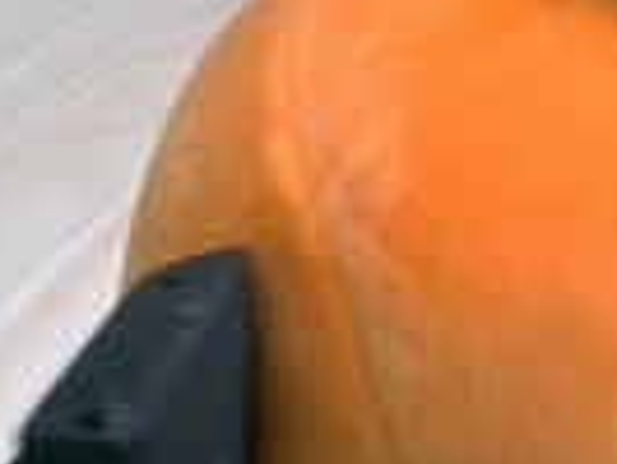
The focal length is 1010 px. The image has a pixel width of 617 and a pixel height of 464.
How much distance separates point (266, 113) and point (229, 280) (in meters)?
0.017

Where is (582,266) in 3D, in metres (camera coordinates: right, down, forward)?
(0.024, 0.003, 0.086)

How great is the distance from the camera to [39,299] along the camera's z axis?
22.0cm

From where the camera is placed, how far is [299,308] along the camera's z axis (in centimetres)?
8.9

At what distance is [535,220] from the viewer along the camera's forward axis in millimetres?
84

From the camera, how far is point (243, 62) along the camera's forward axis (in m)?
0.101

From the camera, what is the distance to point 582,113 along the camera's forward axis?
0.103 m

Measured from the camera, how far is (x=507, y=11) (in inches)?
3.89

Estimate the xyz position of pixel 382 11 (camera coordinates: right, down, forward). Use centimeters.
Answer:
(0.8, -2.2, 10.0)

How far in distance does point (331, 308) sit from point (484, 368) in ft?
0.047

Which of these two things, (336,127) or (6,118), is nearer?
(336,127)

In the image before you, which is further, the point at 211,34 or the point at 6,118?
the point at 211,34

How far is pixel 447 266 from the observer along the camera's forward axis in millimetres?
84

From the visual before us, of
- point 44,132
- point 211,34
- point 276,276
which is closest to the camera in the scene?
point 276,276

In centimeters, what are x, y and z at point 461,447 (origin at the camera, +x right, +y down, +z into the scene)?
(1.3, 1.8, 8.2)

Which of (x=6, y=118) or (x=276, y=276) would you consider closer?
(x=276, y=276)

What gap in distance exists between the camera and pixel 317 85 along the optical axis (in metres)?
0.095

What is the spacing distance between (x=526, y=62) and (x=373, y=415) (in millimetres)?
44

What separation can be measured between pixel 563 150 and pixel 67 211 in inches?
6.32

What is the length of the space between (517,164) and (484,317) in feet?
0.047

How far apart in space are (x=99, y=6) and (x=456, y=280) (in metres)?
0.231

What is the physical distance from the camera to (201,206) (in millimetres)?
98

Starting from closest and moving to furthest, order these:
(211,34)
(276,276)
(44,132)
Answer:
(276,276) < (44,132) < (211,34)
